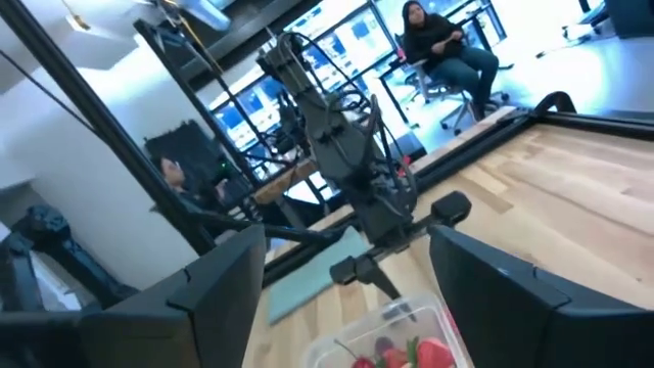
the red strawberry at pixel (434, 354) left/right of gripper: right
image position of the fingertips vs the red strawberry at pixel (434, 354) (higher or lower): higher
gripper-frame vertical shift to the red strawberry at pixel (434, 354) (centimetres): down 20.1
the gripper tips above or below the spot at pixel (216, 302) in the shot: above
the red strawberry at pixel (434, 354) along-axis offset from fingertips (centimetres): 13.7
